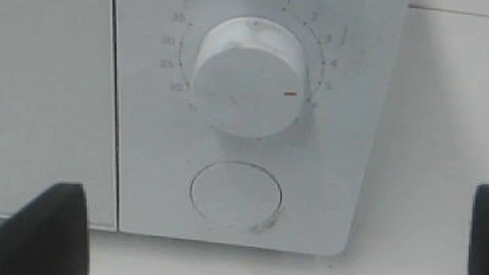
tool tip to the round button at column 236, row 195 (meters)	0.145
